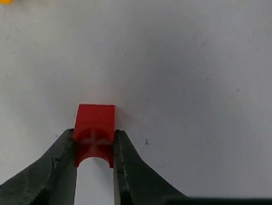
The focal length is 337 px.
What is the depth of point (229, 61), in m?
0.13
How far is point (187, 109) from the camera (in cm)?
14.5
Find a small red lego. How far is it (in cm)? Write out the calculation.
Position in the image: (96, 125)
Opposite edges: (93, 157), (94, 104)
Span in pixels = √((94 - 93)² + (157 - 104)²) = 53 px
Physical span ≈ 2.2 cm
Depth = focal length · physical span / span in pixels = 337 · 2.2 / 53 = 14.0 cm
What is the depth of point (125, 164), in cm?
10.1
